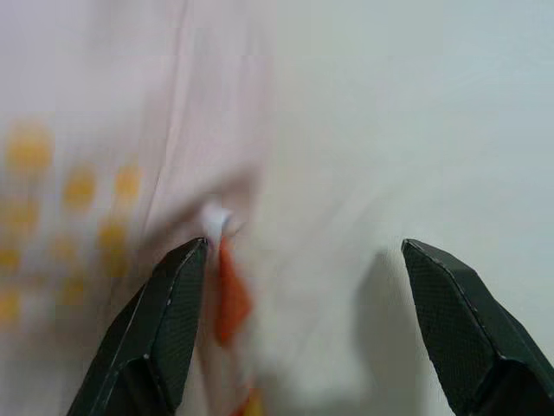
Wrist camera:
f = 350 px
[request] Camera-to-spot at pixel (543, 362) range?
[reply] Approx. 6.6 centimetres.
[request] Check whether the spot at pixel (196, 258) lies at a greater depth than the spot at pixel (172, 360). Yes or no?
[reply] Yes.
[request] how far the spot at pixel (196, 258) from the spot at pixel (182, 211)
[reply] Approx. 1.5 centimetres.
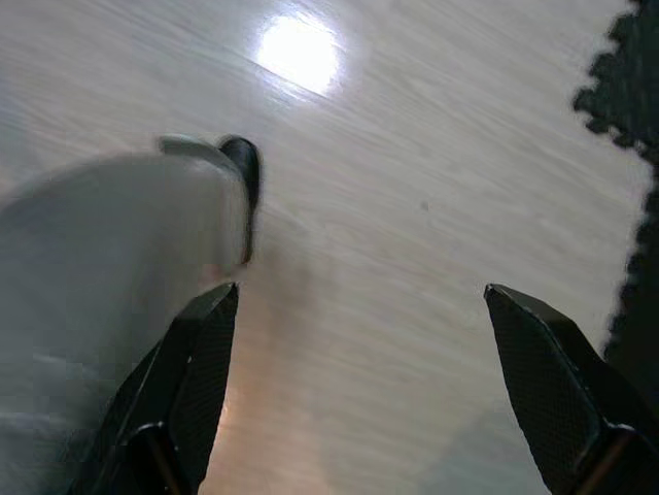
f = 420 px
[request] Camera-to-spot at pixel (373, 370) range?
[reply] Approx. 68.6 centimetres.
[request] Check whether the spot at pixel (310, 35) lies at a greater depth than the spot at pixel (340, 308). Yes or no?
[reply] No.
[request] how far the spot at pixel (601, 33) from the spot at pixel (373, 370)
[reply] Approx. 62.1 centimetres.
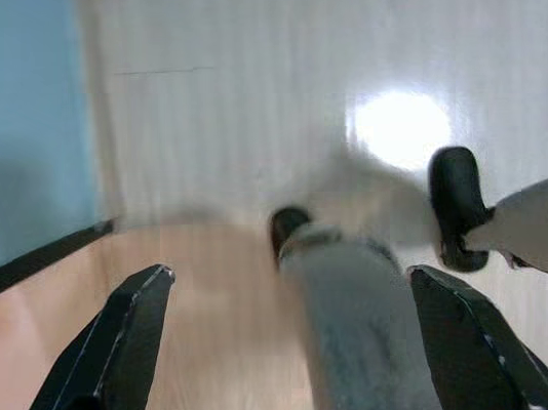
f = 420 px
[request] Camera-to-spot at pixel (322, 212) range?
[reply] Approx. 63.1 centimetres.
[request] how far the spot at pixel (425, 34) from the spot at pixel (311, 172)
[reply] Approx. 25.6 centimetres.
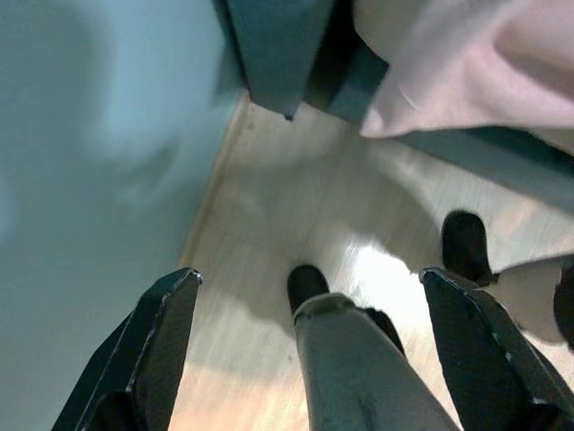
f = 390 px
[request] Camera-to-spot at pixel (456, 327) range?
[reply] Approx. 9.4 centimetres.
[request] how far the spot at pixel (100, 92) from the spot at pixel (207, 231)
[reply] Approx. 44.6 centimetres.
